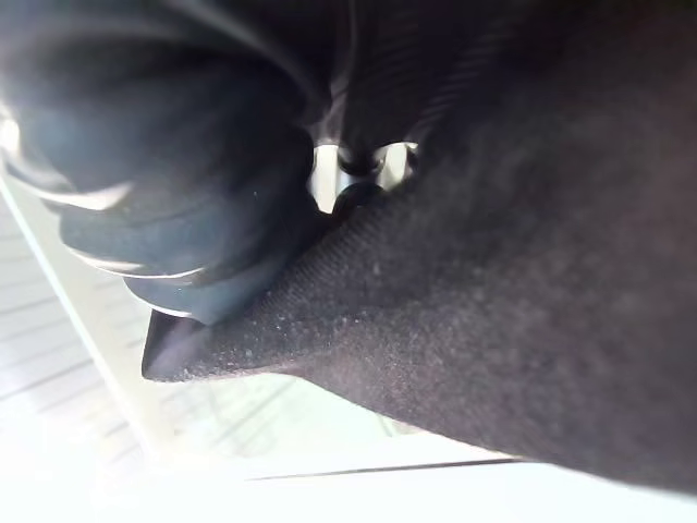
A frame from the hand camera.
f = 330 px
What's the z-distance of the spot at pixel 210,143 from the camera, in millimetres? Answer in a sentence.
=> It's roughly 45 mm from the lens.
How far into the scene is the spot at pixel 341,281, counting from the camera, in millimetres? Answer in a sentence.
=> The camera is 59 mm from the spot at pixel 341,281.
What is the Euclidean distance between the spot at pixel 620,138 and the spot at pixel 633,231, in millimetres? Tell me briefly.
=> Straight line: 11 mm.
